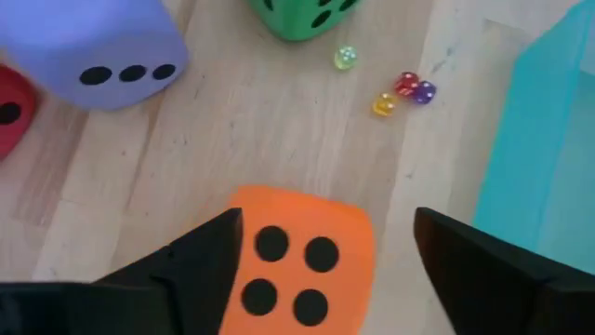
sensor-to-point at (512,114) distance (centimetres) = 23.5
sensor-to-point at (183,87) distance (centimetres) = 23.0
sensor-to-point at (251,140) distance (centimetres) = 23.1
